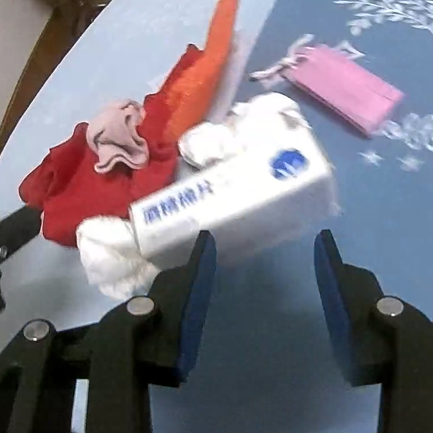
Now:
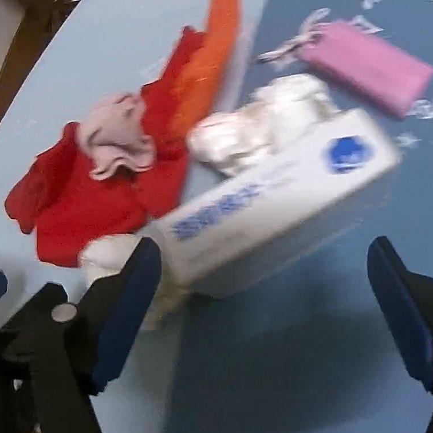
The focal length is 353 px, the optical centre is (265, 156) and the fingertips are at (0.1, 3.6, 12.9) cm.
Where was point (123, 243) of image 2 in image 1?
[112, 224]
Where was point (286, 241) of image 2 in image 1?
[231, 231]
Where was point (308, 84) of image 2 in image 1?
[283, 102]
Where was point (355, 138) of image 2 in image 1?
[299, 150]
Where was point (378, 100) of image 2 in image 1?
[349, 119]
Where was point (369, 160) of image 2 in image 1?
[305, 169]
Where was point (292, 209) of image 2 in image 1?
[235, 204]
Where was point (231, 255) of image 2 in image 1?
[182, 236]
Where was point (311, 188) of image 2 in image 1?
[254, 188]
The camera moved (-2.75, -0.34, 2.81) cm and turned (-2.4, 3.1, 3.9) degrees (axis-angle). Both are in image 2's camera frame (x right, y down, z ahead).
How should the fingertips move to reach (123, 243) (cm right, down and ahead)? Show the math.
Match in image 1: (112, 224)
Lens distortion: too large to triangulate
Depth ≈ 15.3 cm
Right of the camera ≈ -6.7 cm
Down from the camera ≈ 4.1 cm
From the fingertips = (right, down, depth) - fingertips = (-6.7, 4.1, 15.3) - (0.1, 3.6, 12.9) = (-6.8, 0.5, 2.4) cm
Between the fingers? no
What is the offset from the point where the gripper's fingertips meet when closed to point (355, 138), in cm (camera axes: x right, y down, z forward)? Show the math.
Match in image 1: (299, 150)
Lens distortion: small
Without the rotation = (299, 150) rotated by (2.4, -3.1, -3.9) degrees = (279, 134)
Shift in x = 279 - 355 = -76 px
Pixels from centre = 279 - 265 = 14 px
Depth = (focal length * move right - pixels from centre * move ahead) / shift = (353 * (-2.75) - 14 * 2.81) / (-76) = (-970.75 - 39.34) / (-76) = -1010.09 / (-76) = 13.3 cm
Right of the camera = (x - centre x) * depth / focal length = (355 - 265) * 13.3 / 353 = 3.4 cm
Down from the camera = (y - centre y) * depth / focal length = (138 - 156) * 13.3 / 353 = -0.7 cm
From the fingertips = (right, down, depth) - fingertips = (3.4, -0.7, 13.3) - (0.1, 3.6, 12.9) = (3.3, -4.3, 0.4) cm
Between the fingers? no
